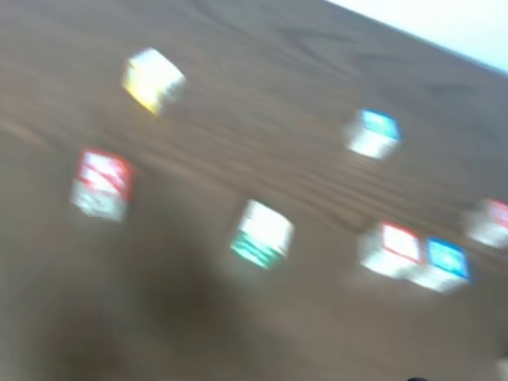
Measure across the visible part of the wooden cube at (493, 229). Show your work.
Real size ≈ 4.2 cm
Opposite edges: (487, 245), (505, 204)
Apparent size = √((505 - 487)² + (245 - 204)²) = 45 px
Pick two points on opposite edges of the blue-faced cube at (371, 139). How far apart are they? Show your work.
Real size ≈ 4.1 cm
Opposite edges: (366, 154), (380, 113)
Apparent size = √((380 - 366)² + (154 - 113)²) = 43 px
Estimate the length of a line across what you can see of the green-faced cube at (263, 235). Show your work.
Real size ≈ 4.2 cm
Opposite edges: (251, 261), (275, 211)
Apparent size = √((275 - 251)² + (261 - 211)²) = 55 px
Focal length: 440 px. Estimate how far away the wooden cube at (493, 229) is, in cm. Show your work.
Depth = focal length × real size / apparent size = 440 × 4.2 / 45 = 41.1 cm
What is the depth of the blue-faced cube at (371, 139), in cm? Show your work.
Depth = focal length × real size / apparent size = 440 × 4.1 / 43 = 42.0 cm
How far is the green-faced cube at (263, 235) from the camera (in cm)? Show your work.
Depth = focal length × real size / apparent size = 440 × 4.2 / 55 = 33.6 cm
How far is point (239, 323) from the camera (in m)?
0.316
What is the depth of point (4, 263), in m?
0.284
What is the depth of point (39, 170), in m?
0.322
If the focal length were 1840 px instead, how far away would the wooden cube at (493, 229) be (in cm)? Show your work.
Depth = focal length × real size / apparent size = 1840 × 4.2 / 45 = 171.7 cm
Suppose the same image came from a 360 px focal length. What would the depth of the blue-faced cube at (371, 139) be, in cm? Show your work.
Depth = focal length × real size / apparent size = 360 × 4.1 / 43 = 34.3 cm
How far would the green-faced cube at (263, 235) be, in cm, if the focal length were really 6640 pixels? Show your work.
Depth = focal length × real size / apparent size = 6640 × 4.2 / 55 = 507.1 cm
